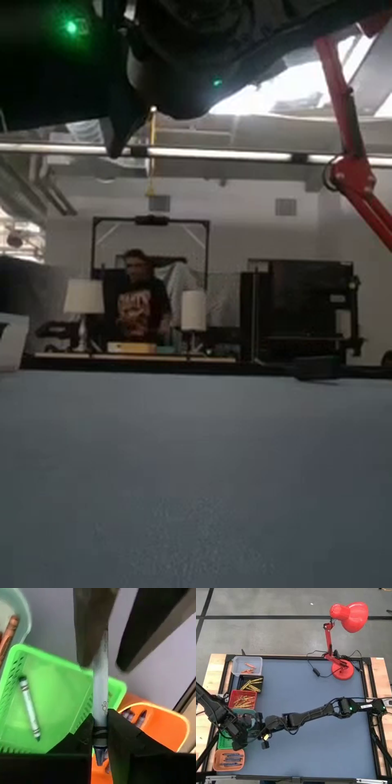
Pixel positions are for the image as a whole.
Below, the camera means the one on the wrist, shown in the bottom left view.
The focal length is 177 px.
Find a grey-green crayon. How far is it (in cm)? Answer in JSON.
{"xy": [101, 686], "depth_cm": 9.8}
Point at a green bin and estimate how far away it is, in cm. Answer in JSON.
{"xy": [57, 674], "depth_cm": 21.1}
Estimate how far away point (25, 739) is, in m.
0.229
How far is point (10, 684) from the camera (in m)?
0.172
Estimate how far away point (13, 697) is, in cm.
20.6
